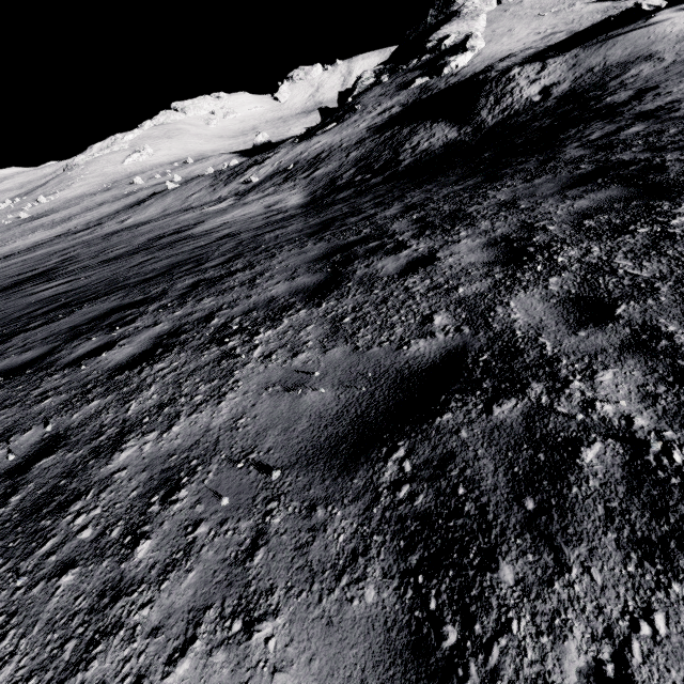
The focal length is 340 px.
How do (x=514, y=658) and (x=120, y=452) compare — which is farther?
(x=120, y=452)

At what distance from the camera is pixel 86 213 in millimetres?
55688

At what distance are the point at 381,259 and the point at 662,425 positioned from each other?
359 centimetres

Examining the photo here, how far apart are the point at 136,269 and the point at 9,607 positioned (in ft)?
34.4

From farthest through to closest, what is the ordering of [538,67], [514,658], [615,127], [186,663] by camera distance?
[538,67] → [615,127] → [186,663] → [514,658]

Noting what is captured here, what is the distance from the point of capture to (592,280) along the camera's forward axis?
8.82ft

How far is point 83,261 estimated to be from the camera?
17.3 m

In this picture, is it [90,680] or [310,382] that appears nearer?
[90,680]

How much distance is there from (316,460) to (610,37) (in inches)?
1182

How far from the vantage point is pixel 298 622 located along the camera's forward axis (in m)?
1.20

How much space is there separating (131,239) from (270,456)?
23259 mm

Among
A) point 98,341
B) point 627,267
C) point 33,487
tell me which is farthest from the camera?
point 98,341

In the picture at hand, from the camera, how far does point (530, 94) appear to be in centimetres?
1877

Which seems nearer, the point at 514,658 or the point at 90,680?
the point at 514,658

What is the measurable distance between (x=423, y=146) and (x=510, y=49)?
30433 millimetres

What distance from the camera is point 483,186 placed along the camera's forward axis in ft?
23.8

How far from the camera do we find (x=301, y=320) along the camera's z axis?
3.52 metres

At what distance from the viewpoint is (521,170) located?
7.49 m

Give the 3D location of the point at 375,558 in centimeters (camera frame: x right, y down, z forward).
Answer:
(13, 83, 131)

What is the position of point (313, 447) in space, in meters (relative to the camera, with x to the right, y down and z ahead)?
(-0.16, 0.59, 1.91)

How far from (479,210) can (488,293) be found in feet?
10.8

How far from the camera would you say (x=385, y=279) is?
3.91 m

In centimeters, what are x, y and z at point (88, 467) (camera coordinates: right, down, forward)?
(-167, 83, 226)
